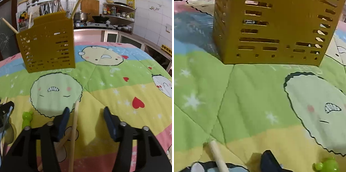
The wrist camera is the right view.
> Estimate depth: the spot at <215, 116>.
0.133 m
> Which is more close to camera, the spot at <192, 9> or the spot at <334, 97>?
the spot at <334, 97>
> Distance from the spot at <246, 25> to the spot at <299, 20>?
0.064 m
